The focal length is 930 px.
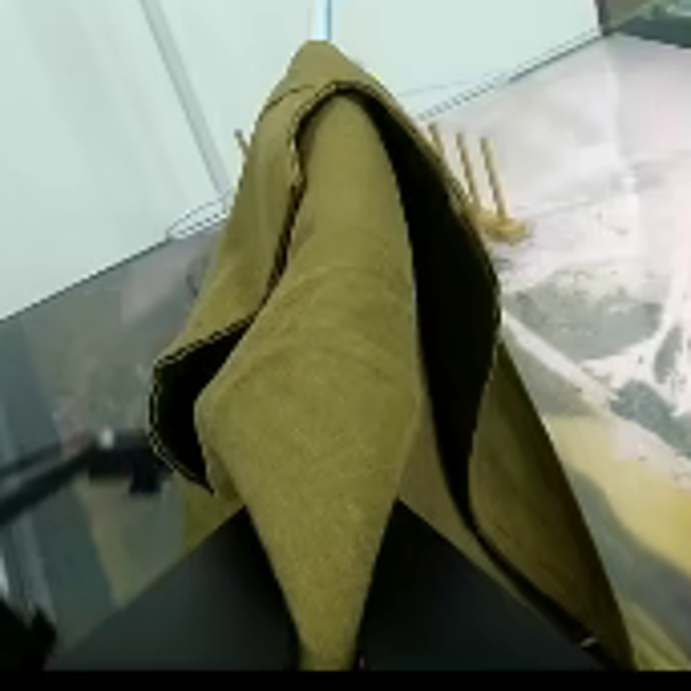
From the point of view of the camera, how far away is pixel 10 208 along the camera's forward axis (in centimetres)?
104.8

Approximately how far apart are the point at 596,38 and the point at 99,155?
73.7 centimetres

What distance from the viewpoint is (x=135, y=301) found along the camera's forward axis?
1037mm

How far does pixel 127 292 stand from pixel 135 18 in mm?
304

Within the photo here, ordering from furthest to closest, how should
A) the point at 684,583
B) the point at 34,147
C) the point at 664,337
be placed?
the point at 34,147, the point at 664,337, the point at 684,583

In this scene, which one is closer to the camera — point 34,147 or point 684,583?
point 684,583

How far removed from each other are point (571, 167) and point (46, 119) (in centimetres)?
58.1

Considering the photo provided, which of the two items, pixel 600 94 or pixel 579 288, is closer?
pixel 579 288

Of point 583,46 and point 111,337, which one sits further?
point 583,46

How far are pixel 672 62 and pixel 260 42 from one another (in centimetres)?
52.2

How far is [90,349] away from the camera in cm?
96.9

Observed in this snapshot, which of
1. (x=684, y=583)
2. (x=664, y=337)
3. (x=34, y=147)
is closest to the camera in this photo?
(x=684, y=583)

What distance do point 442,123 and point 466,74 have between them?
84mm

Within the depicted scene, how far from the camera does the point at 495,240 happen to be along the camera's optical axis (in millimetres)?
937

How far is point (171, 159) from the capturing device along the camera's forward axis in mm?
1114

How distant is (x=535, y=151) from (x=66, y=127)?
1.757 ft

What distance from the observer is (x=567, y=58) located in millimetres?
1325

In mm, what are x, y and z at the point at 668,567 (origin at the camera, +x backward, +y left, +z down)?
(-544, -189, 130)

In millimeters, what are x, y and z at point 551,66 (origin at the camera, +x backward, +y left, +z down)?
(-1319, -287, -388)

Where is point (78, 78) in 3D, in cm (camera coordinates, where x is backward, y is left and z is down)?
(-103.1, 29.5, -29.5)

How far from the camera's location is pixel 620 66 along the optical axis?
1.245m

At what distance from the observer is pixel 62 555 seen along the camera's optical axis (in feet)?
2.307

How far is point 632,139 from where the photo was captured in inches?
41.29
